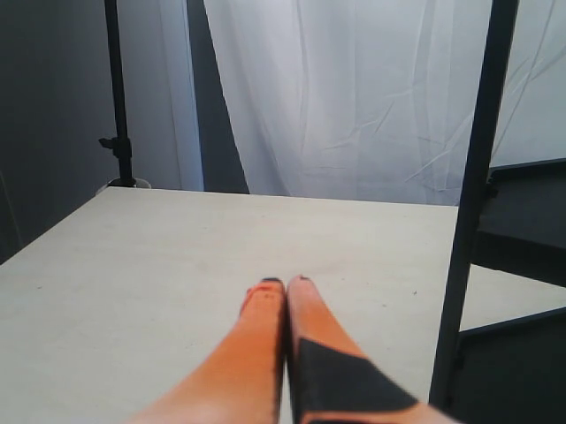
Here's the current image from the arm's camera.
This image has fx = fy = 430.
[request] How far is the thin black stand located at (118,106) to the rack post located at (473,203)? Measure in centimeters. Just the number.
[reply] 70.3
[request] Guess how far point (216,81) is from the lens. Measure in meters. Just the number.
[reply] 0.945
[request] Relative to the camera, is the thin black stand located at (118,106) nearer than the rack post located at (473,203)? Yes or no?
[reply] no
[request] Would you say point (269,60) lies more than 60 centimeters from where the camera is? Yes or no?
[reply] yes
